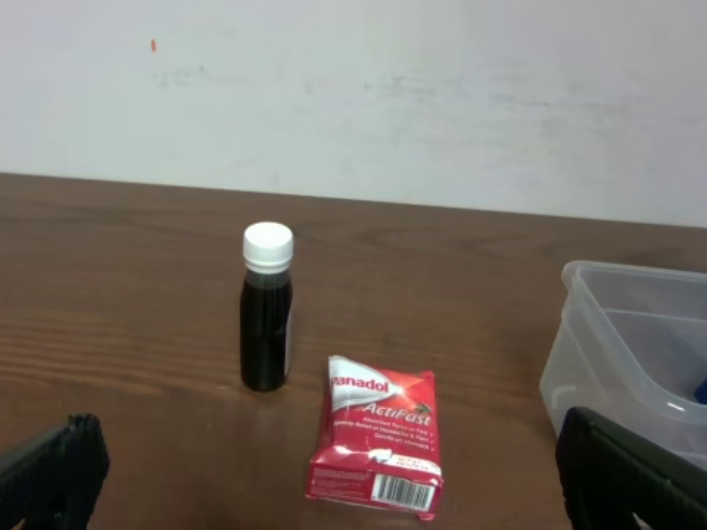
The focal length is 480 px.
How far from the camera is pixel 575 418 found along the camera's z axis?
9.2 cm

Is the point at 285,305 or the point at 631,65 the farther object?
the point at 631,65

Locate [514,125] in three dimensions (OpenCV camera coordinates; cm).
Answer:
(18.4, -16.0, 56.3)

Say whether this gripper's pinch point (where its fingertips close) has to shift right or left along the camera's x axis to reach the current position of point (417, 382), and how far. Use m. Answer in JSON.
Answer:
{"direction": "right", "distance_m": 0.047}

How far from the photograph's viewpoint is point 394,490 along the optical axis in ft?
0.830

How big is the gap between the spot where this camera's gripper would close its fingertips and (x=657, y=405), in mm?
186

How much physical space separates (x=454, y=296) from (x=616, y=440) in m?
0.373

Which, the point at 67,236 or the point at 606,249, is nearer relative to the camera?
the point at 67,236

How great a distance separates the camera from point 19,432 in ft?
0.884

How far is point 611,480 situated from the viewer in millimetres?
81

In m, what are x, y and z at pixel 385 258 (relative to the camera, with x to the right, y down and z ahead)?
(0.031, -0.007, 0.495)

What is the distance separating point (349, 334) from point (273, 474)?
13.8 cm

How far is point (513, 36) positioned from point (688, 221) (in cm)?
34.5

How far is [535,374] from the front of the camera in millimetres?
370

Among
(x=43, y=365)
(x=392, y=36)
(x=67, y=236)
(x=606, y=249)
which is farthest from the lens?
(x=606, y=249)

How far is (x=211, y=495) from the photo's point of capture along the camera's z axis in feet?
0.835

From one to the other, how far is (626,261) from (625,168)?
0.125 meters

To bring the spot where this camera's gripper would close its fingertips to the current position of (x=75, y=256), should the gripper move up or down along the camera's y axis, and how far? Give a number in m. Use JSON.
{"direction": "up", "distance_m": 0.042}

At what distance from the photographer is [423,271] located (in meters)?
0.480

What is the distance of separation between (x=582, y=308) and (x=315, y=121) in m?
0.373

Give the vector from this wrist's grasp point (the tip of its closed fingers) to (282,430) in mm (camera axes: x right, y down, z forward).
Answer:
(-38, 70, 202)

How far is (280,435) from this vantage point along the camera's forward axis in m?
0.295

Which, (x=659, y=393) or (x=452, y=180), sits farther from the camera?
(x=452, y=180)

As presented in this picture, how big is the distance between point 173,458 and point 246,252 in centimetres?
12.7

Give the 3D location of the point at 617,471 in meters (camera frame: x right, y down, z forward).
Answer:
(0.042, 0.033, 0.079)

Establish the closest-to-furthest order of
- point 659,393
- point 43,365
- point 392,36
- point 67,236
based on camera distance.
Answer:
point 659,393 < point 43,365 < point 67,236 < point 392,36

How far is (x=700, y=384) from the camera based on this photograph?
342 millimetres
